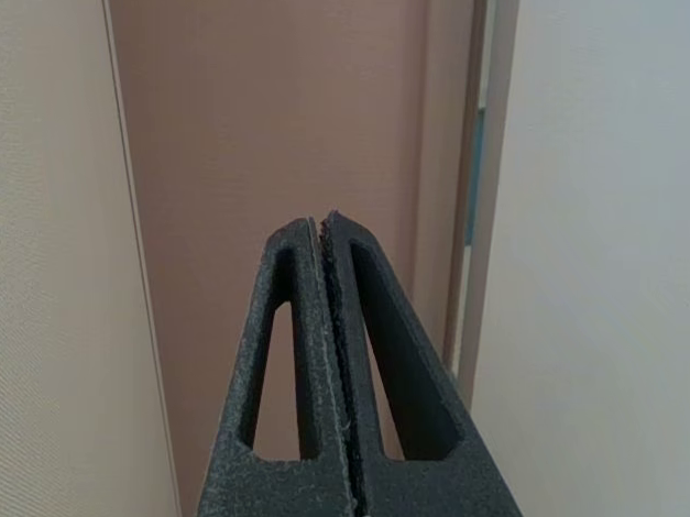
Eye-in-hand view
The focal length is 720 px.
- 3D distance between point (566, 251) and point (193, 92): 32.8 centimetres
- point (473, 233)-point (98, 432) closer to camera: point (98, 432)
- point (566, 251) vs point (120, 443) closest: point (120, 443)
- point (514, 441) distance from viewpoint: 70.3 centimetres
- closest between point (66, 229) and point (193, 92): point (66, 229)
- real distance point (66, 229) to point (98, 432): 10.3 centimetres
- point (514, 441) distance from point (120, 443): 43.1 centimetres
